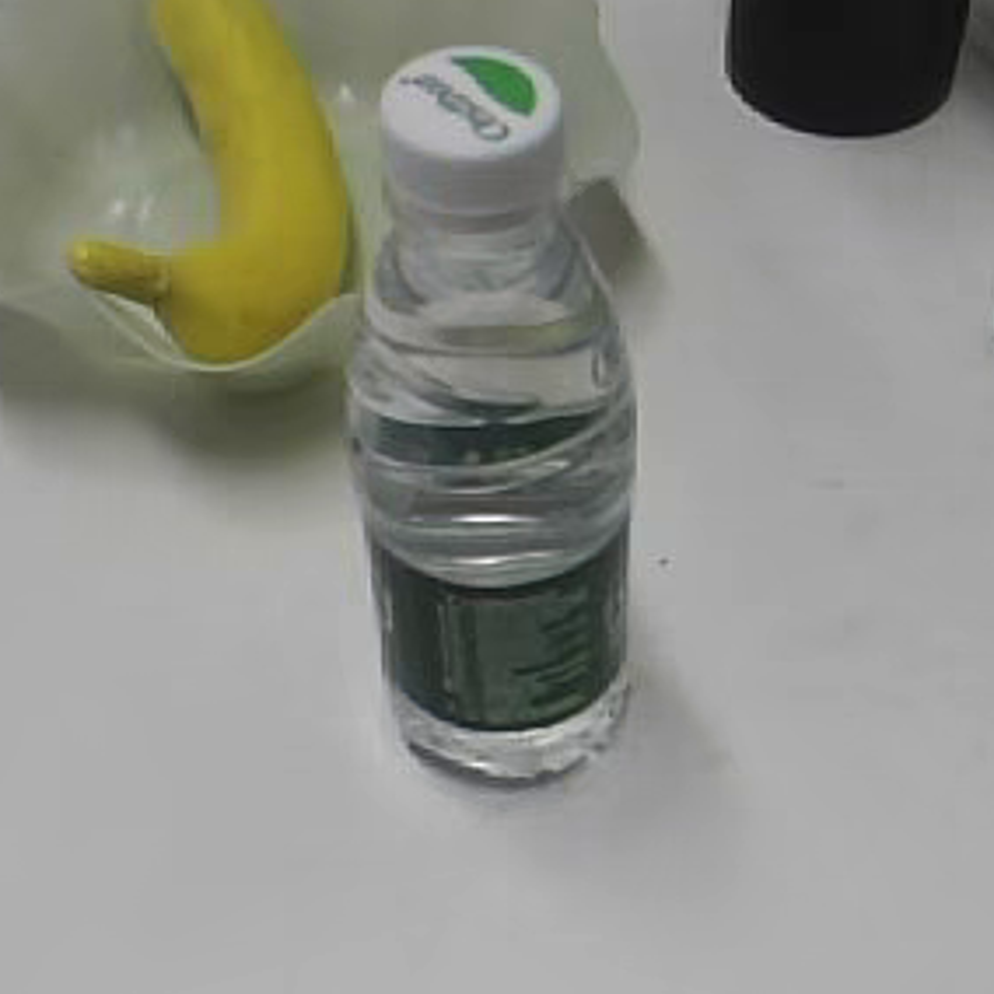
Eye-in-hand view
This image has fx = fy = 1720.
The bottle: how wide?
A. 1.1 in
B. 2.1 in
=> B
